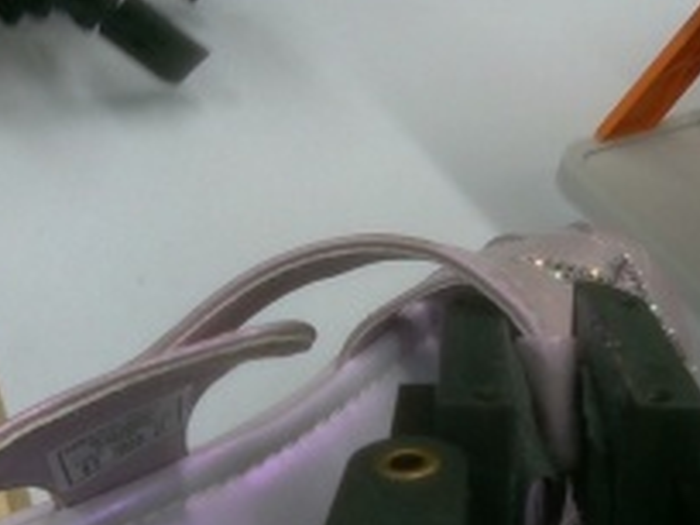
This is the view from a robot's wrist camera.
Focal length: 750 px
[request] Roughly how far is the surface at (152, 104) from the surface at (211, 70) in the actual scene?
[reply] 1.6in
[request] Is the surface at (674, 1) less than 30in from the camera? (yes/no)
[reply] yes
[request] Which is nearer in depth, the surface at (231, 265) or the surface at (567, 197)?
[reply] the surface at (231, 265)
